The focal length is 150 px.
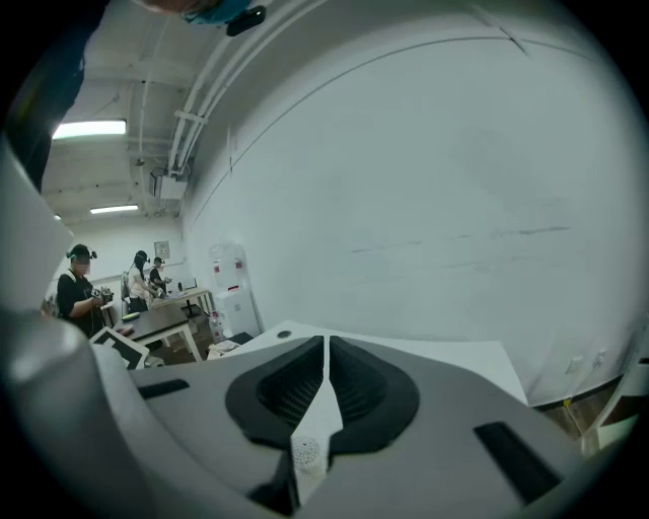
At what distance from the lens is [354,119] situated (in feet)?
2.011

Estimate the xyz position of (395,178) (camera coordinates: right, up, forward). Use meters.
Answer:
(0.295, 0.341, 0.575)

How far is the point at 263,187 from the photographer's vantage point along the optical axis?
108.8cm

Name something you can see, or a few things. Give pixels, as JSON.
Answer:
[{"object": "desk", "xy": [158, 323]}]

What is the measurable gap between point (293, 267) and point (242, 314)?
824 mm

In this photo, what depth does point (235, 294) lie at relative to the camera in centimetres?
130.0

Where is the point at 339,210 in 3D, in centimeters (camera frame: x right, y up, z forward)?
(6.4, 24.8, 75.5)

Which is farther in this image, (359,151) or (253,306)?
(253,306)

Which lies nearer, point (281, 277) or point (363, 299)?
point (363, 299)

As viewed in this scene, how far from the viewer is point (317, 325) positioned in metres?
0.968

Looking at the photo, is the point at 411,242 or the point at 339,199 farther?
the point at 339,199

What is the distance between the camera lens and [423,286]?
0.579 metres

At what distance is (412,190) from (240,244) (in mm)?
1499

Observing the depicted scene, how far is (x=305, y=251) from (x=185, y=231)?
4887 mm

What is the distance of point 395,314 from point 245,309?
1.335 meters

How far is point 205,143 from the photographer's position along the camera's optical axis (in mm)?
1960

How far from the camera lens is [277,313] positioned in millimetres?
1222

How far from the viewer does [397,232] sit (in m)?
0.614
